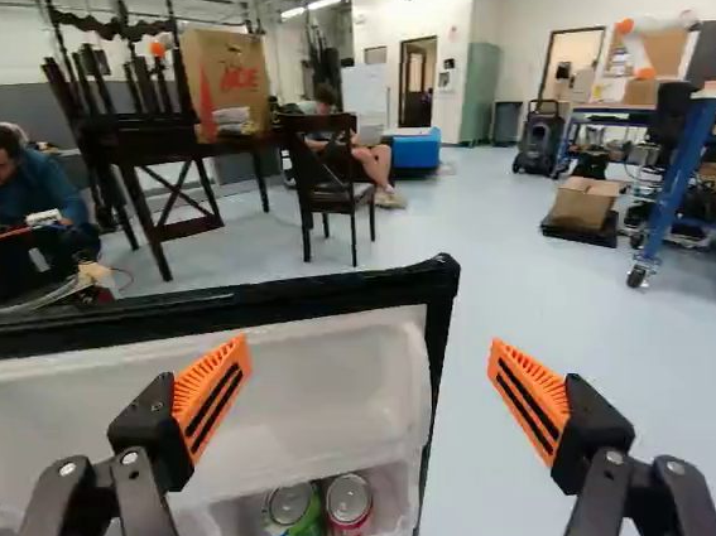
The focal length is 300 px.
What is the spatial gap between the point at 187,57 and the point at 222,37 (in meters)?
0.26

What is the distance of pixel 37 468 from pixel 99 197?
2.36 metres

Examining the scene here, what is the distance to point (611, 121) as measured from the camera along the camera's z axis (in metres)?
3.58

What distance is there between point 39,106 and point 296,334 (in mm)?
4195

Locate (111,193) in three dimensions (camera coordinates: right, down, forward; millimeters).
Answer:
(-1664, -500, 2123)

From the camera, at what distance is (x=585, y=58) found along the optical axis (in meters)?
5.12

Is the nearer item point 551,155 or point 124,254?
point 124,254

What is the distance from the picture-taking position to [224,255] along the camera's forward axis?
7.391 feet

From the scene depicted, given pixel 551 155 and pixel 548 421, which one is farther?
pixel 551 155

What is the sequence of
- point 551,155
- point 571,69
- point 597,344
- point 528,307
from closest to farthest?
point 597,344 → point 528,307 → point 551,155 → point 571,69

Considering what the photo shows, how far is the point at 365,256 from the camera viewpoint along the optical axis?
2.13m

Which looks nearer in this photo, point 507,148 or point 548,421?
point 548,421

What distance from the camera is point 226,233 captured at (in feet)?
8.59

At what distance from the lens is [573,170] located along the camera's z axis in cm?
379.7

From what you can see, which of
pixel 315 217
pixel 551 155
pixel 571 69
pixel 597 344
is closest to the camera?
pixel 597 344

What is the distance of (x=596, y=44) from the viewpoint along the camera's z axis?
496.4cm

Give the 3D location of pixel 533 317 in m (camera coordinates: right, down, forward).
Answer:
(0.886, 0.252, 1.464)

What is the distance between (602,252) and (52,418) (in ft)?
8.90

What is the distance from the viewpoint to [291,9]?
20.464 ft

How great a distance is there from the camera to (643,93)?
3443 millimetres

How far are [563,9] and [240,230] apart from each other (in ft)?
21.74

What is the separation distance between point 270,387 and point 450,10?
23.632 feet

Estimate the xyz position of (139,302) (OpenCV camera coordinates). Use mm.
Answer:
(-173, 28, 246)
